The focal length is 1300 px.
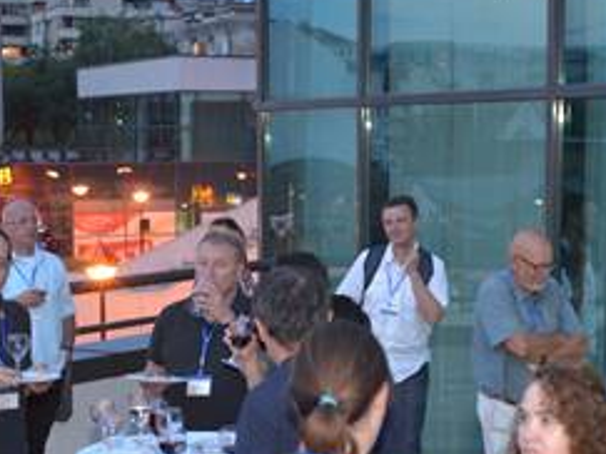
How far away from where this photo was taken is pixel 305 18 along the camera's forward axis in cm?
932

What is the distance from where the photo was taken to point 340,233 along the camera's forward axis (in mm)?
8947

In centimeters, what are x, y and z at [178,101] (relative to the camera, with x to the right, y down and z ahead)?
(-460, -467, 4907)

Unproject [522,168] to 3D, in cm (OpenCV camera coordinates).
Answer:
(120, -32, 701)

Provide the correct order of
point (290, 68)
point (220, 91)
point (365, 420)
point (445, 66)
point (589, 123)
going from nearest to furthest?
1. point (365, 420)
2. point (589, 123)
3. point (445, 66)
4. point (290, 68)
5. point (220, 91)

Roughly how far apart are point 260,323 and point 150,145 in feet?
161

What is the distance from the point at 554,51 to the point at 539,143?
50cm

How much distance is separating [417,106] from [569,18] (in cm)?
151

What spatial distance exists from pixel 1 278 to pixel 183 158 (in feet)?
150

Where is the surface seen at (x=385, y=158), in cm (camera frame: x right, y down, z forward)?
(53, -44, 836)

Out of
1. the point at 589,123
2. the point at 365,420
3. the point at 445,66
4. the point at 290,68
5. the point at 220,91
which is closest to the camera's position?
the point at 365,420

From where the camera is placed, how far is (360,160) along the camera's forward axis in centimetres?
859

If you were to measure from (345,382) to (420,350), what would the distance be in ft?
13.5

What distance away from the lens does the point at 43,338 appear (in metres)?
6.95

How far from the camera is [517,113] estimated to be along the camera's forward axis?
704 cm

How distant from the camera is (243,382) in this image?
5.29 m

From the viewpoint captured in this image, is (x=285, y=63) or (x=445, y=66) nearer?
(x=445, y=66)

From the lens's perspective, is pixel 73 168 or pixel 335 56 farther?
pixel 73 168

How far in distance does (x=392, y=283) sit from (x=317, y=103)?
2687 millimetres

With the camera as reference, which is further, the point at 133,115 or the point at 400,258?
the point at 133,115

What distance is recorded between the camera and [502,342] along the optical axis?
5.90m

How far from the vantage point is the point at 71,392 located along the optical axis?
296 inches

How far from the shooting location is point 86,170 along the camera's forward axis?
4881cm
